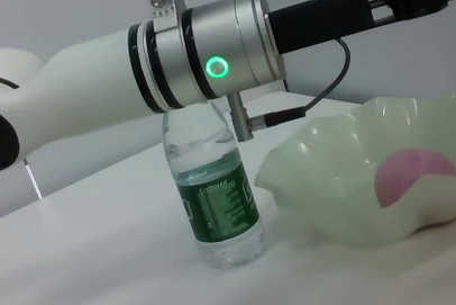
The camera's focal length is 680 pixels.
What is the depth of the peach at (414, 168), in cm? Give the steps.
Physical span ≈ 6.0 cm
Opposite edges: (374, 186), (445, 155)
Span in the image = √((445 - 374)² + (186 - 155)²) = 77 px
Depth = focal length × physical span / span in the image = 680 × 6.0 / 77 = 53.0 cm
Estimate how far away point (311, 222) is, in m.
0.546
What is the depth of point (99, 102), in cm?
41.3
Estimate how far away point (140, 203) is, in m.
0.781
